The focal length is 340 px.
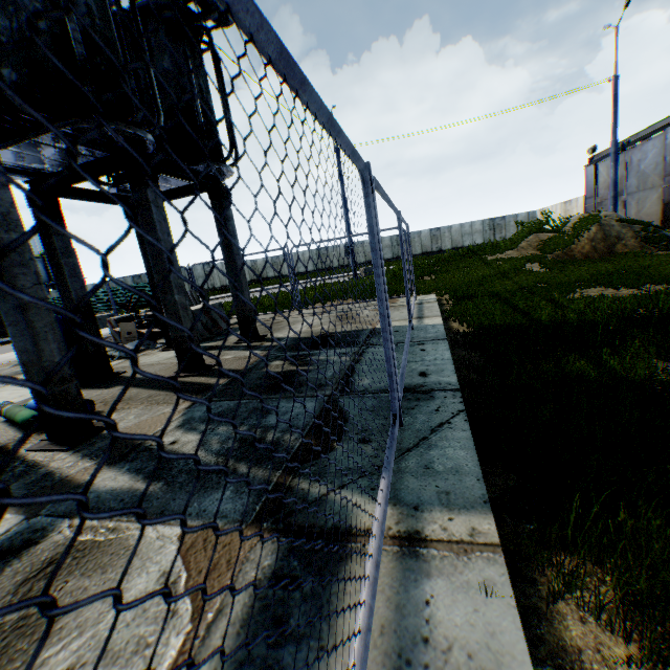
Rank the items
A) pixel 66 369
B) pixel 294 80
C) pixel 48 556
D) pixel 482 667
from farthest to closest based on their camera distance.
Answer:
1. pixel 66 369
2. pixel 48 556
3. pixel 482 667
4. pixel 294 80

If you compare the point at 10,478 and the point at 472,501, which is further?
the point at 10,478

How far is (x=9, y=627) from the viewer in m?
1.71

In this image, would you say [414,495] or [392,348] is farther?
[392,348]

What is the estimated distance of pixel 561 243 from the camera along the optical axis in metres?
13.6

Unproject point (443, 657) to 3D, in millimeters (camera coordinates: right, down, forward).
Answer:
(418, 1246, 1292)

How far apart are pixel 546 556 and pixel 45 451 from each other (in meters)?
4.71

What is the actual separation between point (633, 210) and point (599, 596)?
28.0 meters

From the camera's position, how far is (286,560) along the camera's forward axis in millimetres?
1835

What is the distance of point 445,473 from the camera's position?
91.2 inches

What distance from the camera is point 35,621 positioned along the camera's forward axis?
1.72 metres

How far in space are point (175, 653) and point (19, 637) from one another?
885 mm

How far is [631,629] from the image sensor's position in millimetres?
1360

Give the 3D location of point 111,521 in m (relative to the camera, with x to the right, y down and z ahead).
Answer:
(-1.59, 1.33, 2.38)

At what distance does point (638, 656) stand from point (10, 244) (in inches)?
90.0

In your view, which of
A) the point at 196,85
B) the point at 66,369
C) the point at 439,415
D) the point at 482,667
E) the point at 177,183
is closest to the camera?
the point at 482,667

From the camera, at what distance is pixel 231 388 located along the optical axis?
15.7 feet

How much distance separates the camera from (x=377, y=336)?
6418 mm

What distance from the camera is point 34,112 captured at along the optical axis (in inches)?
13.1

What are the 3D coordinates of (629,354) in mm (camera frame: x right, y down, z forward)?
(3330, 219, 3785)

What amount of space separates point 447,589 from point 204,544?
4.61 ft

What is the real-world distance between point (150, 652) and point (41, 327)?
3501 mm

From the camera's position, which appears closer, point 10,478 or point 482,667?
point 482,667
